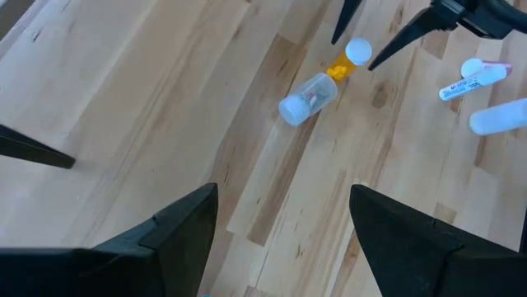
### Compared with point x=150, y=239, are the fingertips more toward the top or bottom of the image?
top

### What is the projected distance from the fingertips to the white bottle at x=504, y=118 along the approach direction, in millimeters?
~220 mm

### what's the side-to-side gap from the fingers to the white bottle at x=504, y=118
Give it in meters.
0.280 m right

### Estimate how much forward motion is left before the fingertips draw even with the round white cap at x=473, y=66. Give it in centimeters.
~28.1 cm

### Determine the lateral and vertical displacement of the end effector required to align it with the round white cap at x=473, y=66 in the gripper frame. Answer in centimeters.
27.1 cm right, 4.1 cm up

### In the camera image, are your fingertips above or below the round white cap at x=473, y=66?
below

